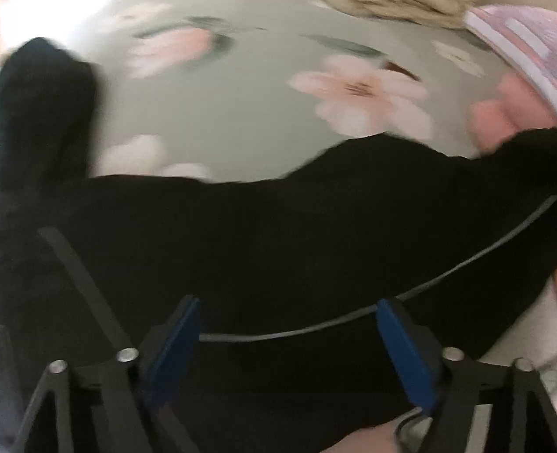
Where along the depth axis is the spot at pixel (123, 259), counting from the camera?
19.0 centimeters

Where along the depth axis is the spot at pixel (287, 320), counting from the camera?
17.9 centimeters

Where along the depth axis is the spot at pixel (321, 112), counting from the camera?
30.5 centimeters

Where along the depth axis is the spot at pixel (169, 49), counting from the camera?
36.5 centimeters

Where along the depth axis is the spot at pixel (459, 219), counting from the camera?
20.6 centimeters

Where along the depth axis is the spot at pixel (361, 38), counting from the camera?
40.4 centimeters

